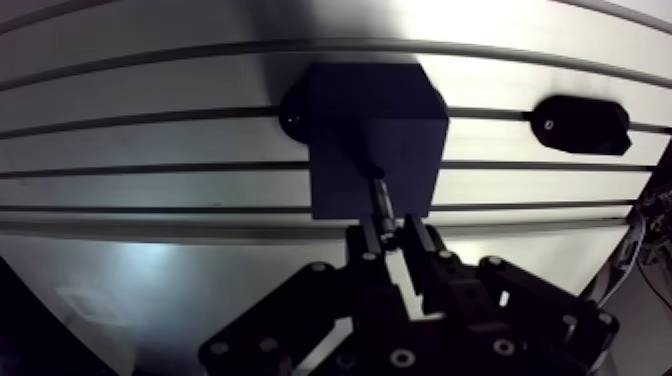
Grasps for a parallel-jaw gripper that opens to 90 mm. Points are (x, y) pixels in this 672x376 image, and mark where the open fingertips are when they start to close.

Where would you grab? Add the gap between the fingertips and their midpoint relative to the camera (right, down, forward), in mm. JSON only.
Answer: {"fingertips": [[588, 157], [603, 79]], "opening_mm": 79, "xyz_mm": [225, -58, 252]}

